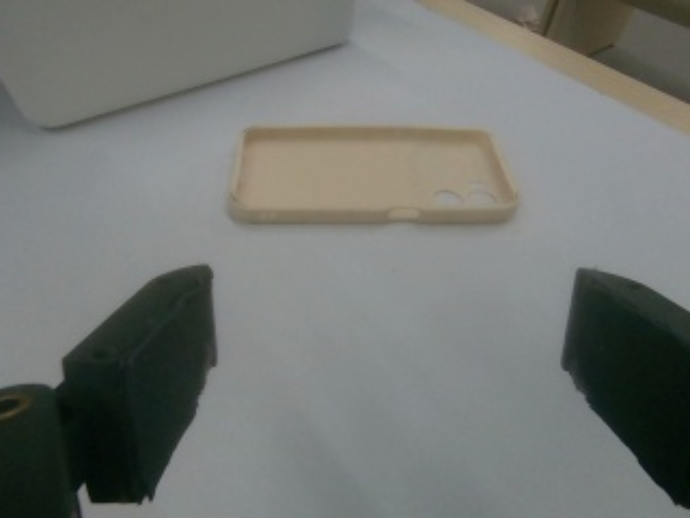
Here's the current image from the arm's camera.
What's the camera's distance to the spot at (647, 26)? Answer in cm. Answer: 213.2 cm
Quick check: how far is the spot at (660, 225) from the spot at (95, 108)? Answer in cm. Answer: 36.3 cm
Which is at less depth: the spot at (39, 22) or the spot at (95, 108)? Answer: the spot at (39, 22)
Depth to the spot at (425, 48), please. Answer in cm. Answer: 41.1 cm
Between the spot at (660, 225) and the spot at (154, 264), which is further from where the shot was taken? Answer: the spot at (660, 225)
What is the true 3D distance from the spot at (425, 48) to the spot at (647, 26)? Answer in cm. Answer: 234.0 cm
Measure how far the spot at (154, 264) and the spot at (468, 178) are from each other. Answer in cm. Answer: 19.2 cm
